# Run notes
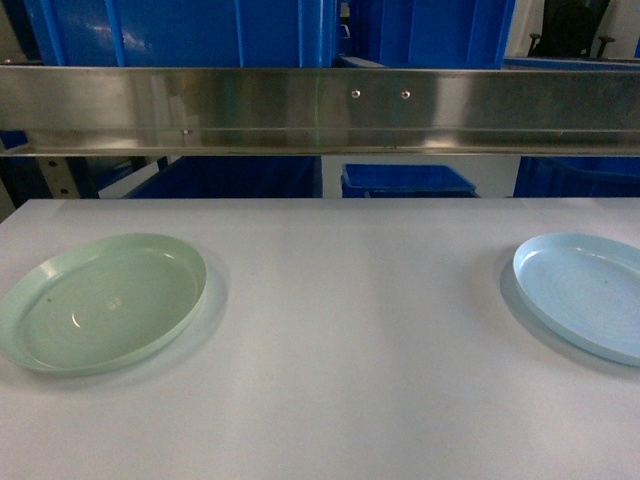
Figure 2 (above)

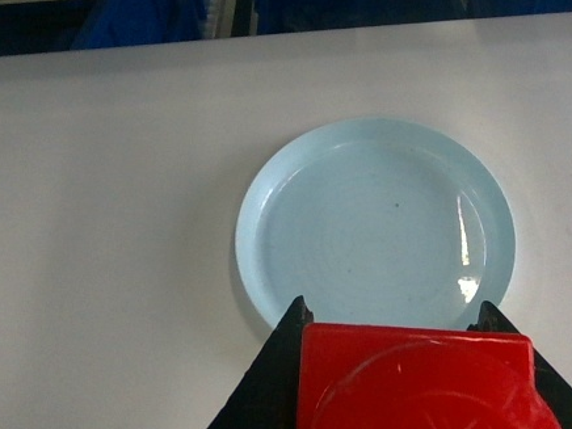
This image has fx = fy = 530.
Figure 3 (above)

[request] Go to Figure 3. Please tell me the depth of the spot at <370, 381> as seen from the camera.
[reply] Approximately 6.7 centimeters.
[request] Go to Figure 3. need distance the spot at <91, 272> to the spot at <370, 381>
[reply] Approximately 33.8 centimeters.
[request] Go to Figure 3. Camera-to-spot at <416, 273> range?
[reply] Approximately 34.0 centimeters.
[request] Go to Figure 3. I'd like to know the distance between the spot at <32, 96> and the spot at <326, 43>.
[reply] Approximately 25.3 centimeters.
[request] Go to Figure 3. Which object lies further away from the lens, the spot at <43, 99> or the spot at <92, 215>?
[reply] The spot at <43, 99>.
